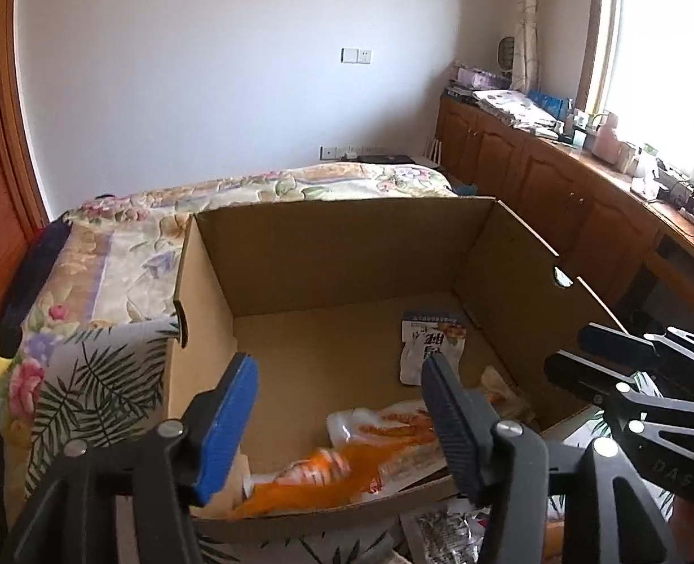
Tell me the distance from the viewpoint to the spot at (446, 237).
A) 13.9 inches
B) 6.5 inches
A)
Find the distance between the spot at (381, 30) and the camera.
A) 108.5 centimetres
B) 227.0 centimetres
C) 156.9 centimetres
C)
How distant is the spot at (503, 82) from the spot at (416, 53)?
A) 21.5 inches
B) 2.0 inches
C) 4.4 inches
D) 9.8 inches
A)
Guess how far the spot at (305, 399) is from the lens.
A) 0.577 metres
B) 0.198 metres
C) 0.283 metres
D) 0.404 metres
C)
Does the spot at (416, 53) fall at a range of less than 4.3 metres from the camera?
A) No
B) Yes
B)
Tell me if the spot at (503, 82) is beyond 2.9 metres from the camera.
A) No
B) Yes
A)
